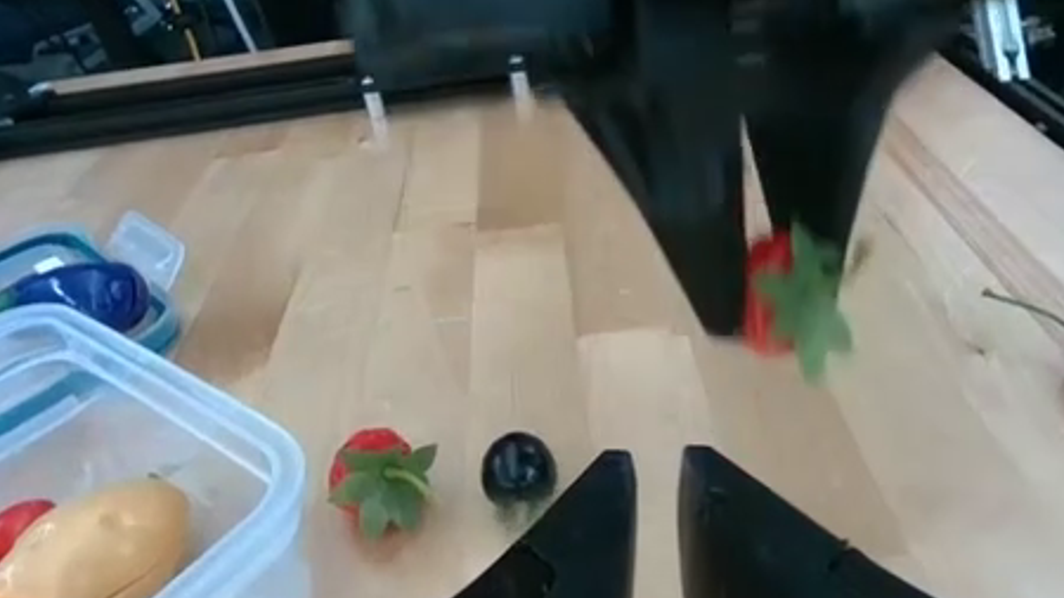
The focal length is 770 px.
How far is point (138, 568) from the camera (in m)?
0.223
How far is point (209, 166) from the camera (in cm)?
51.7
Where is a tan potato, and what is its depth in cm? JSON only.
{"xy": [95, 556], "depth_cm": 22.4}
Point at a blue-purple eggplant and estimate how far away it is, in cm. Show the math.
Location: (95, 287)
Edge pixels: (18, 282), (147, 301)
Size in pixels = √((147 - 18)² + (301 - 282)²) = 130 px
Physical size ≈ 6.1 cm
Distance from the camera = focal length × physical size / size in pixels = 770 × 6.1 / 130 = 36.1 cm
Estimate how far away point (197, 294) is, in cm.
39.5
